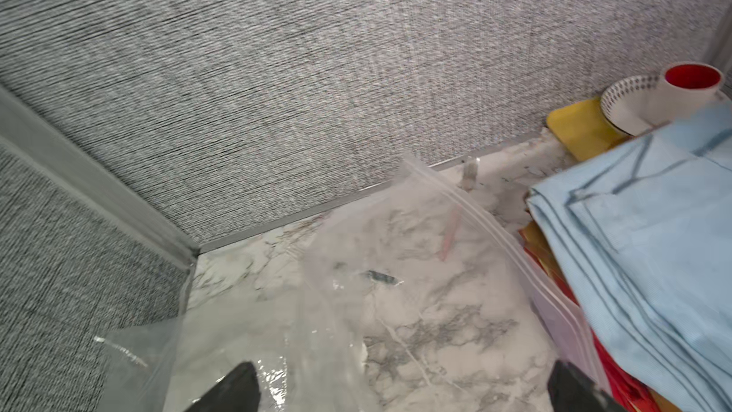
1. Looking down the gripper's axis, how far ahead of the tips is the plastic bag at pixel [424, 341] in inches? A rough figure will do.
9
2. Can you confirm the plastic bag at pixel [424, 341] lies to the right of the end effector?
Yes
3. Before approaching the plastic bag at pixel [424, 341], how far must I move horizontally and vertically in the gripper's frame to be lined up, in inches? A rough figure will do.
right: 1, down: 10
